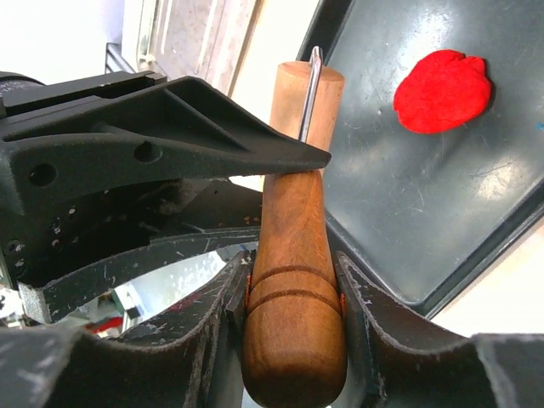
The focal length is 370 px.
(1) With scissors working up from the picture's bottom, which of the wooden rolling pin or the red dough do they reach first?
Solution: The wooden rolling pin
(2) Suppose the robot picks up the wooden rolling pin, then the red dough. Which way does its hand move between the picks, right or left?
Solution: Right
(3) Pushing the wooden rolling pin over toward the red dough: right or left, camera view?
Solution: Right
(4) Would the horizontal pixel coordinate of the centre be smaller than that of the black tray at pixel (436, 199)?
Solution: Yes
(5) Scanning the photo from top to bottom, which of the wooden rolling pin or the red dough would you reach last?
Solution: The wooden rolling pin
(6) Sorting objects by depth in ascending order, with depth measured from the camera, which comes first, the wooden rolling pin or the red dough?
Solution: The wooden rolling pin
